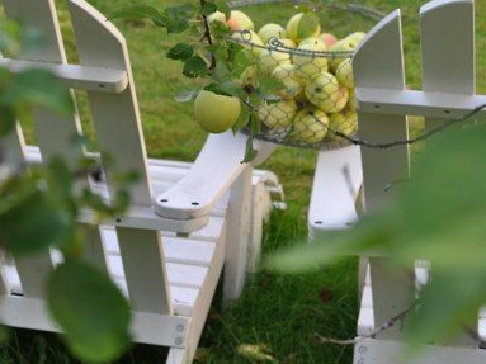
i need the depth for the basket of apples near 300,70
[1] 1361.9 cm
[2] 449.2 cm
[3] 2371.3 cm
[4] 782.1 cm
[2]
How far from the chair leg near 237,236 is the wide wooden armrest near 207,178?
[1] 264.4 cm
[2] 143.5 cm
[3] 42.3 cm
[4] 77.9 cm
[3]
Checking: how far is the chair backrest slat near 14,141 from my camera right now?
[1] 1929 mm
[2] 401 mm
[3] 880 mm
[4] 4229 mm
[4]
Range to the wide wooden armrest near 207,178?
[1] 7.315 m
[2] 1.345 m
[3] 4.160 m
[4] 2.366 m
[3]
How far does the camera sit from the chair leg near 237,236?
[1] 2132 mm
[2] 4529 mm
[2]
